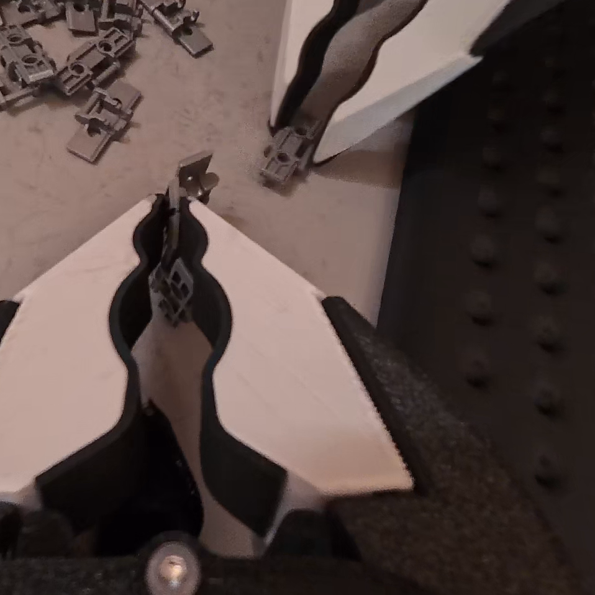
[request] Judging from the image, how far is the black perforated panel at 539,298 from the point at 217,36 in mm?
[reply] approx. 161 mm
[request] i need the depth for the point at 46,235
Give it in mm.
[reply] approx. 153 mm
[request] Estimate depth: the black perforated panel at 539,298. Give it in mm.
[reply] approx. 198 mm
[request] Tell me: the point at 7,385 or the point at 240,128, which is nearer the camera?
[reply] the point at 7,385
